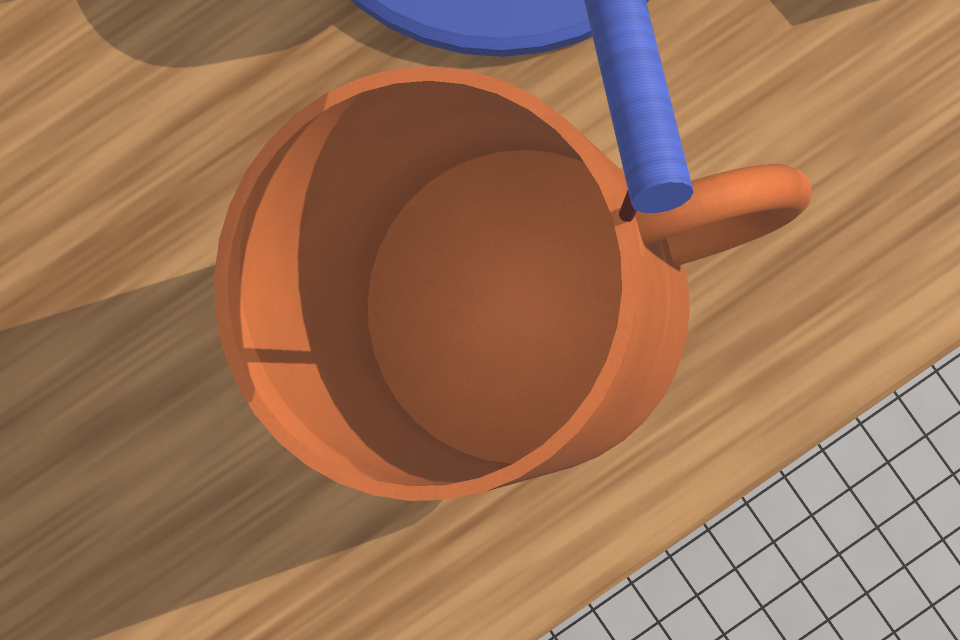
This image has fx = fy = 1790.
* **measured depth of point 500,205:** 47.6 cm
* **distance from camera to point 673,397:** 52.8 cm
* **depth order point 836,577 vs point 644,402 - farther:** point 836,577
* **point 401,329 / the mug at 460,284 distance:** 2.0 cm
* **straight-line distance point 673,397 to point 638,338:** 15.9 cm
